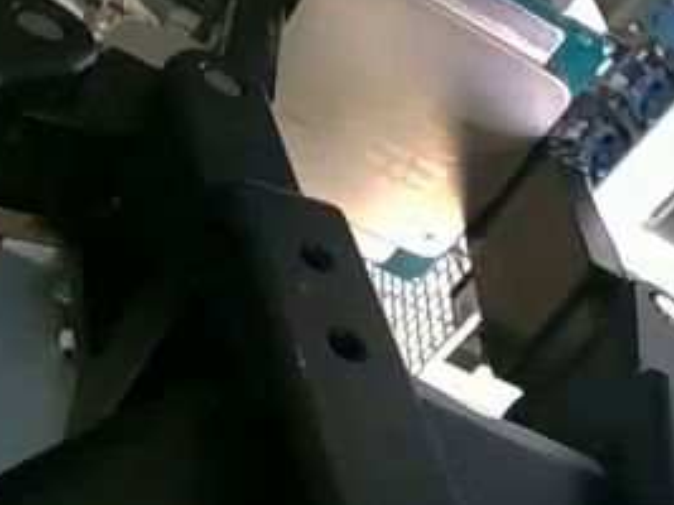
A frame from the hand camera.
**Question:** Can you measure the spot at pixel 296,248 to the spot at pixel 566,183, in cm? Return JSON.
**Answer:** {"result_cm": 6.6}

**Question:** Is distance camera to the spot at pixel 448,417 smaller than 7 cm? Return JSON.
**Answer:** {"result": false}

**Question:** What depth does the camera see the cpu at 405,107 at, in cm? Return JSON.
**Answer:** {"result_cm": 14.1}

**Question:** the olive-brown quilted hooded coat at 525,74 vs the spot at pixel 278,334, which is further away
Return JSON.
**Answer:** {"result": null}

